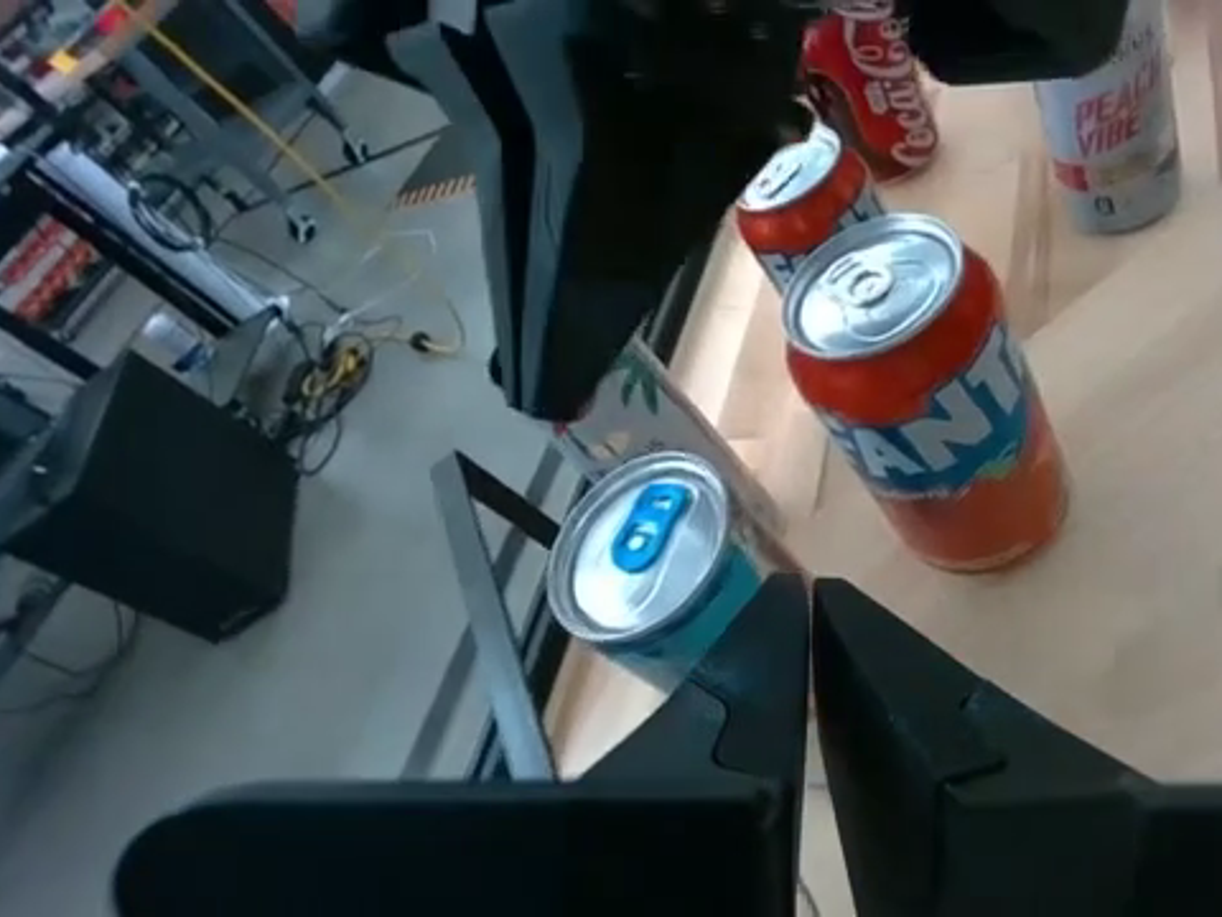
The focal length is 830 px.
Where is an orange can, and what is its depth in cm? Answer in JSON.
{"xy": [905, 347], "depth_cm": 21.5}
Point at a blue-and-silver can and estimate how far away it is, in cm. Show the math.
Position in the image: (665, 559)
Opposite edges: (584, 640), (726, 487)
Size in the image = sqrt((726 - 584)^2 + (640 - 487)^2) = 209 px
Physical size: about 4.7 cm
Depth = focal length * physical size / size in the image = 830 * 4.7 / 209 = 18.7 cm
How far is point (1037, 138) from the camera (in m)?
0.49
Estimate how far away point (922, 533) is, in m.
0.28
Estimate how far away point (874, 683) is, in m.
0.07
